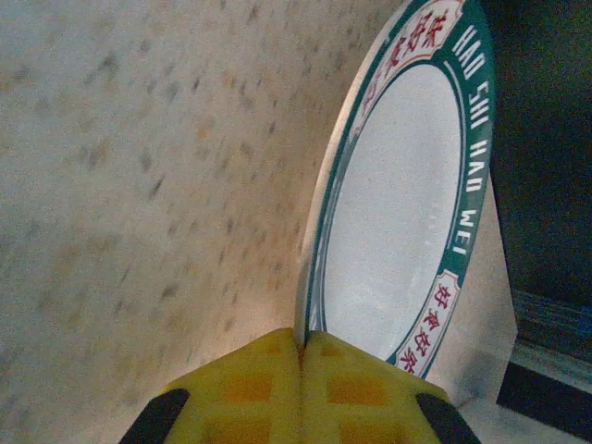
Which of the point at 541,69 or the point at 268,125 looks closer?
the point at 268,125

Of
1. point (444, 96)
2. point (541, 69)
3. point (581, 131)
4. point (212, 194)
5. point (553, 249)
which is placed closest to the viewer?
point (212, 194)

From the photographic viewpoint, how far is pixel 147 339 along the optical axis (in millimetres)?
81

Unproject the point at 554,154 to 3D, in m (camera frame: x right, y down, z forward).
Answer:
(0.176, -0.046, 0.243)

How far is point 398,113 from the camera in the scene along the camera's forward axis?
135 mm

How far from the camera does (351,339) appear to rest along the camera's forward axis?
146 millimetres

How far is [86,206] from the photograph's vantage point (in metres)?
0.066

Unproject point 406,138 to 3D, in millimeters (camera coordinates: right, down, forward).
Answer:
(45, -34, 145)

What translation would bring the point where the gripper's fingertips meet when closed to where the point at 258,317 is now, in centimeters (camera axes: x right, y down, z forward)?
(-1.3, -0.5, 1.5)

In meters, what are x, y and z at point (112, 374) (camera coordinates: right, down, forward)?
(-0.039, 0.033, 0.076)

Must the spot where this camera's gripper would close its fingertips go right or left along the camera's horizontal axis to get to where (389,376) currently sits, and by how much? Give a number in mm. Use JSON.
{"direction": "right", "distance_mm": 17}

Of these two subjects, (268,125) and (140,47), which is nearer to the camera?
(140,47)

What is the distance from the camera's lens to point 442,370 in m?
0.288

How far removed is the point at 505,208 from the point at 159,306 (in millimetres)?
327

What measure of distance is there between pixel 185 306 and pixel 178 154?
3.6cm

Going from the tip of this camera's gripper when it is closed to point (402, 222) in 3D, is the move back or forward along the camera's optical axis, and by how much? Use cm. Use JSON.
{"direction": "forward", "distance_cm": 6.8}

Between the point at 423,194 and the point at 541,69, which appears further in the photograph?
the point at 541,69

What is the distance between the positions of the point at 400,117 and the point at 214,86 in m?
0.081

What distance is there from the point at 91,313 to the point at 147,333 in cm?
1.5

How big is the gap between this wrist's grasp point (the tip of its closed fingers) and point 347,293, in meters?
0.051

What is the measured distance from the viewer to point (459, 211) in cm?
19.1

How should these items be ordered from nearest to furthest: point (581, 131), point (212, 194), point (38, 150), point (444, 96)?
point (38, 150) → point (212, 194) → point (444, 96) → point (581, 131)

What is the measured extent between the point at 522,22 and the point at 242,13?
16.5 centimetres

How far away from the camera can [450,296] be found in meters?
0.192

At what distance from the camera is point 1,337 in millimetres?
60

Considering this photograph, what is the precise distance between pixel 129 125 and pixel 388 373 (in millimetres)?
69

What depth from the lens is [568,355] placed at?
0.624 meters
